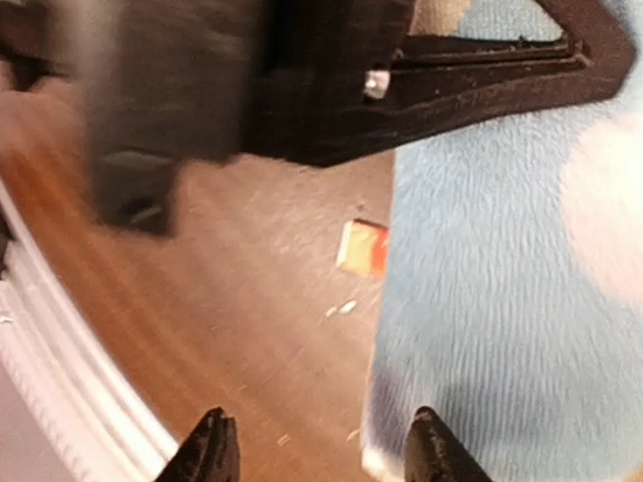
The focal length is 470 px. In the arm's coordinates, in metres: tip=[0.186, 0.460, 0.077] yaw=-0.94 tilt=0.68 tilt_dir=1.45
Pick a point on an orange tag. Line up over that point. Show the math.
Orange tag: pixel (364, 240)
Spot straight below the gripper: (357, 399)
Offset right in the picture ≈ -0.016 m
Offset up in the picture ≈ 0.037 m
Picture right, in the arm's axes = (cos(yaw), sin(yaw)) = (cos(-0.94), sin(-0.94)) = (0.590, -0.808)
Picture up, in the arm's axes = (-sin(yaw), cos(yaw)) = (0.808, 0.590)
Move = offset right * picture right + offset up * picture up = -0.016 * (0.590, -0.808) + 0.037 * (0.808, 0.590) = (0.020, 0.035) m
Target = tip + move = (0.186, 0.460) + (0.020, 0.035) = (0.206, 0.495) m
Length of the move = sqrt(0.020^2 + 0.035^2) = 0.040 m
Lined up before the move (within 0.02 m)? 0.040 >= 0.02, so no
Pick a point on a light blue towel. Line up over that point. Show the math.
Light blue towel: pixel (549, 229)
Spot straight below the gripper: (357, 399)
Offset right in the picture ≈ 0.045 m
Offset up in the picture ≈ 0.044 m
Picture right, in the arm's axes = (cos(yaw), sin(yaw)) = (cos(-0.94), sin(-0.94)) = (0.590, -0.808)
Picture up, in the arm's axes = (-sin(yaw), cos(yaw)) = (0.808, 0.590)
Move = offset right * picture right + offset up * picture up = 0.045 * (0.590, -0.808) + 0.044 * (0.808, 0.590) = (0.062, -0.010) m
Target = tip + move = (0.186, 0.460) + (0.062, -0.010) = (0.248, 0.450) m
Length of the move = sqrt(0.062^2 + (-0.010)^2) = 0.063 m
Lined up before the move (within 0.02 m)? 0.063 >= 0.02, so no
